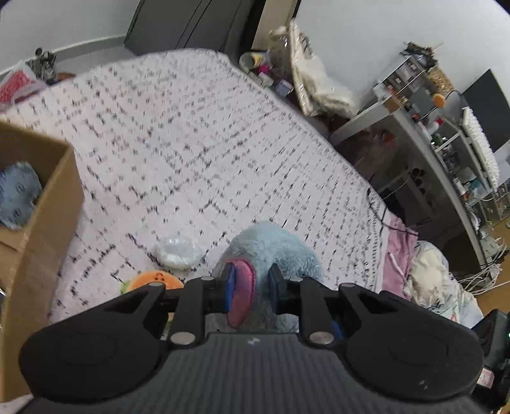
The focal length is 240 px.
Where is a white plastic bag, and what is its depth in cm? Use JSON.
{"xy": [178, 252], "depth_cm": 20.4}
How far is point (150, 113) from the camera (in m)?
0.32
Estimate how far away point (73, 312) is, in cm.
15.5
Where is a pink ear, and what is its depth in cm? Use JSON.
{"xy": [245, 273], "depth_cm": 13.4}
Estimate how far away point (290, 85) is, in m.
0.67
